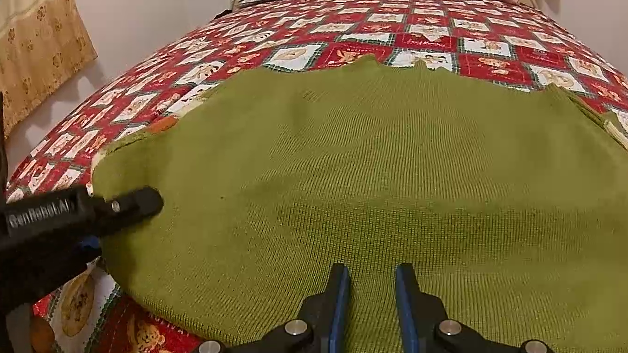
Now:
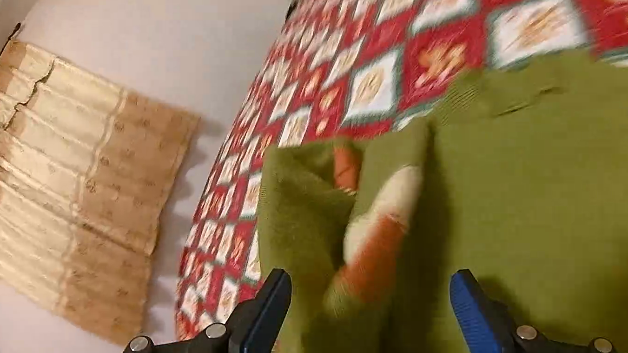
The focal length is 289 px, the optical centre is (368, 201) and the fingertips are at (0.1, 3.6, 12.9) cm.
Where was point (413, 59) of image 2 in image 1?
[332, 51]
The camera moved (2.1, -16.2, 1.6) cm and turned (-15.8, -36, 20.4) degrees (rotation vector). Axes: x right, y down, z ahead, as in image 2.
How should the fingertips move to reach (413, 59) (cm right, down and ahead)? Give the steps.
Match in image 1: (332, 51)
Lens distortion: large, but it mostly cancels out here
Without the rotation = (332, 51) rotated by (15.8, 36, -20.4) degrees = (449, -94)
Disparity in y = -94 - 59 = -153 px
Pixels from centre = -94 - 201 = -295 px
Depth = (focal length · move down - pixels from centre · move ahead) / disparity = (289 · (-16.2) - (-295) · 1.6) / (-153) = (-4681.8 - (-472)) / (-153) = -4209.8 / (-153) = 27.5 cm
Right of the camera ≈ 4.8 cm
Down from the camera ≈ -14.9 cm
From the fingertips = (right, down, depth) - fingertips = (4.8, -14.9, 27.5) - (0.1, 3.6, 12.9) = (4.7, -18.5, 14.6) cm
Between the fingers? no
